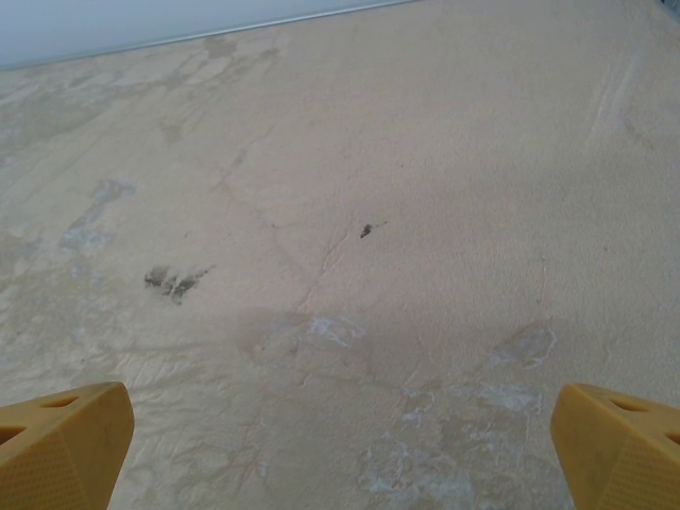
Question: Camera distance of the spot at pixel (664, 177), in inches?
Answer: It's 8 in away.

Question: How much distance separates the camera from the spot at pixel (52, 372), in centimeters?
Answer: 18 cm, roughly.

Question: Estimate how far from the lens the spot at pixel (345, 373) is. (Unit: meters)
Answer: Depth: 0.16 m.

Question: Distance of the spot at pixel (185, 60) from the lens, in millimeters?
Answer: About 349 mm.

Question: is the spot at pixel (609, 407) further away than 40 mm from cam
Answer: yep

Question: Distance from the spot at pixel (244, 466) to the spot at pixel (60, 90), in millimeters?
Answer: 357 mm

